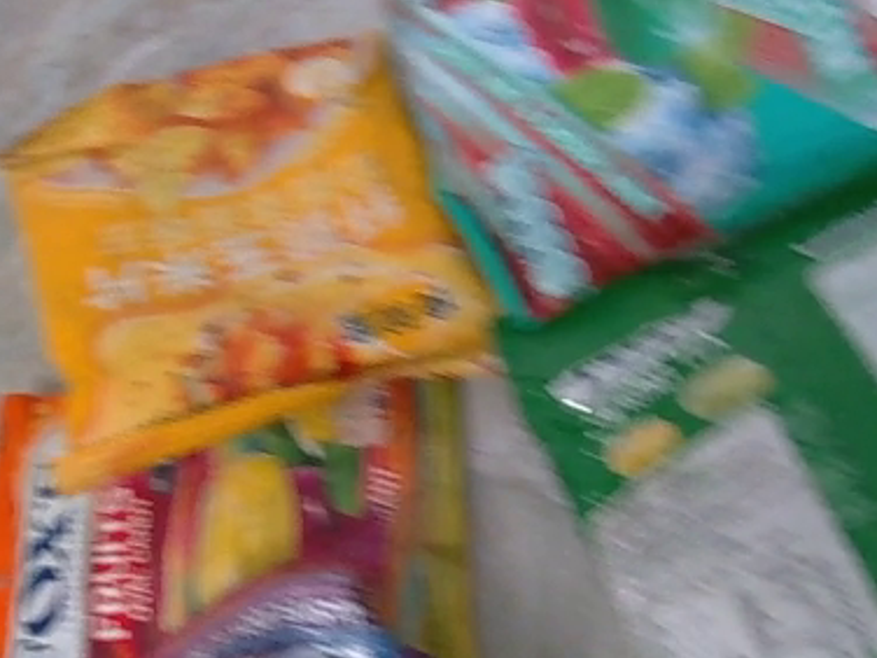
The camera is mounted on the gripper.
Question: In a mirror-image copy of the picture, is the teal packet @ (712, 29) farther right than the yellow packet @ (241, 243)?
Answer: no

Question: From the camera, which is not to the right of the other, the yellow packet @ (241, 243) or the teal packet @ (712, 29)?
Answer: the yellow packet

